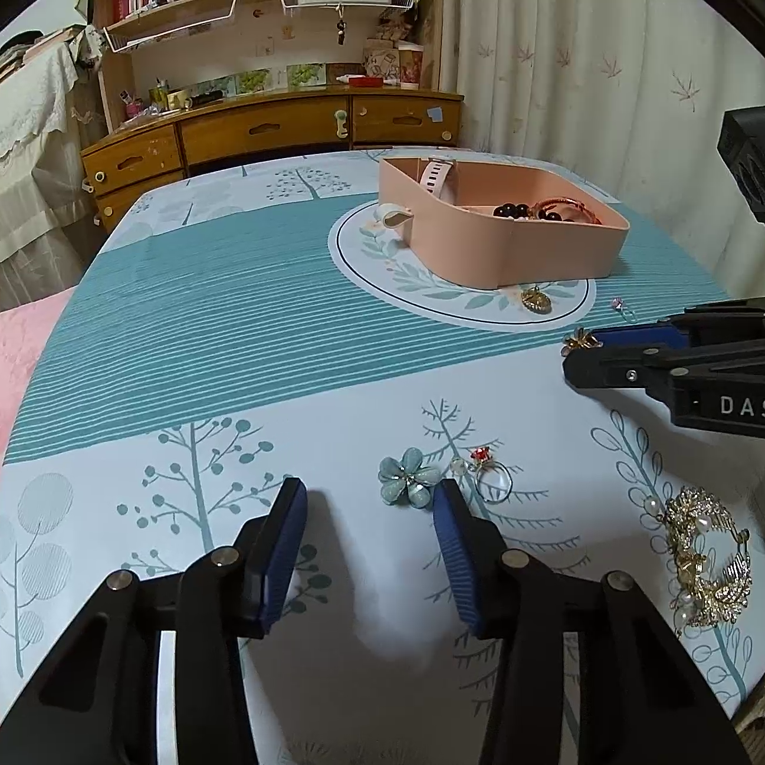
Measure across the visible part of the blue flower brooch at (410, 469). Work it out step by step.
Actual size ~ 2.2 cm
Endpoints: (406, 503), (414, 447)
Apparent size = sqrt((414 - 406)**2 + (503 - 447)**2) = 57 px
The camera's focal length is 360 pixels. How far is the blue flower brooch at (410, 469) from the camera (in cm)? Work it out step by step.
Distance from the camera = focal length * actual size / apparent size = 360 * 2.2 / 57 = 13.9 cm
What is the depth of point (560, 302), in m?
0.204
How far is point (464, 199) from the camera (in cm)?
28.5
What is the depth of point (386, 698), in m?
0.085
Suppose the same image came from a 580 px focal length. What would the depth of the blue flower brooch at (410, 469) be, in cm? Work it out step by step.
Distance from the camera = focal length * actual size / apparent size = 580 * 2.2 / 57 = 22.4 cm
